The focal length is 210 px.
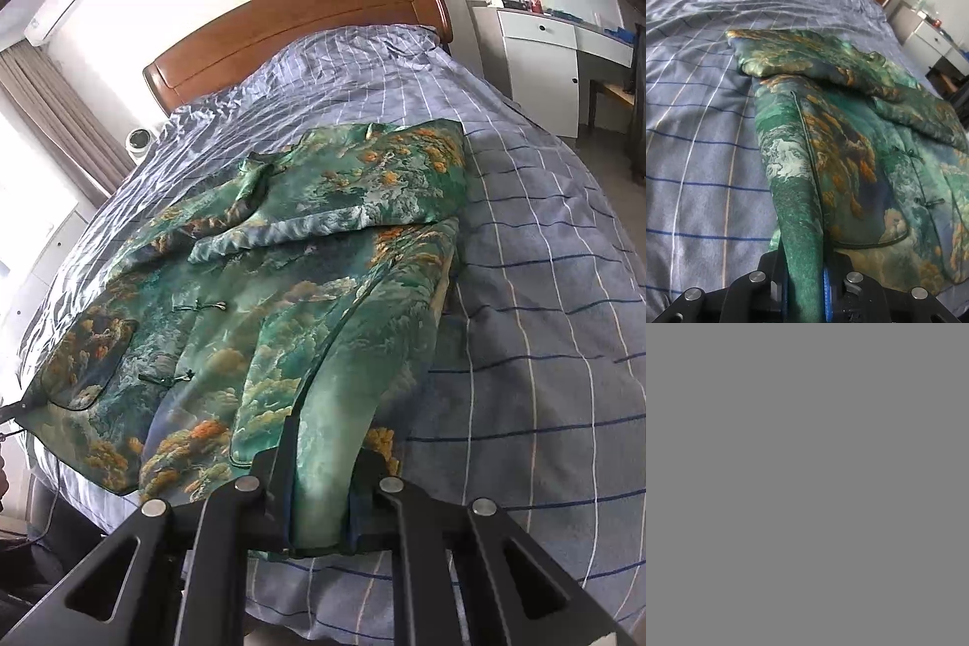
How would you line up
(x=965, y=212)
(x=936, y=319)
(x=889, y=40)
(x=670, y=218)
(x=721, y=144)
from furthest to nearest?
(x=889, y=40), (x=965, y=212), (x=721, y=144), (x=670, y=218), (x=936, y=319)

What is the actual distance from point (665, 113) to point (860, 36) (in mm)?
785

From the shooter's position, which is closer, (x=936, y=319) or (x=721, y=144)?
(x=936, y=319)

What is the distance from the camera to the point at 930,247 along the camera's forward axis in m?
0.220

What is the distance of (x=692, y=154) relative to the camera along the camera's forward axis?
19.9 centimetres

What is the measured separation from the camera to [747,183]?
0.681ft

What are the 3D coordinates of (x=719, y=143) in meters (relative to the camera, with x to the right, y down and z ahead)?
(-0.097, -0.021, 0.220)

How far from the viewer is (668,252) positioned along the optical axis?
0.458 feet

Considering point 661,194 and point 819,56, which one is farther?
point 819,56

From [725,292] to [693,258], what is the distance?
10.9 centimetres

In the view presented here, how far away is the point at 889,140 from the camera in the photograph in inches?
12.34

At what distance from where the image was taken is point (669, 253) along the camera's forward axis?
139 millimetres

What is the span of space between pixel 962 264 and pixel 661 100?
0.474m

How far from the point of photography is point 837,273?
0.078 m

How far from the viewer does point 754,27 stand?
1.372ft

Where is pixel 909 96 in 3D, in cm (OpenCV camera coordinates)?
(23.9, -15.6, 44.0)

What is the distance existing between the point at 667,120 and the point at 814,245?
21.6 centimetres

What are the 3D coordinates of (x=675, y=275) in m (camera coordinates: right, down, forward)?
(-0.111, 0.093, 0.132)

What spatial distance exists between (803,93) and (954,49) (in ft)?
6.621

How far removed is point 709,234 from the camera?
0.164 m

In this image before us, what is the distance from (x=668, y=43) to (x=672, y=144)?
241 mm

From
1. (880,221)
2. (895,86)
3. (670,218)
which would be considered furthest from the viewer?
(895,86)

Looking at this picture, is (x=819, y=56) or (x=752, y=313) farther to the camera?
(x=819, y=56)
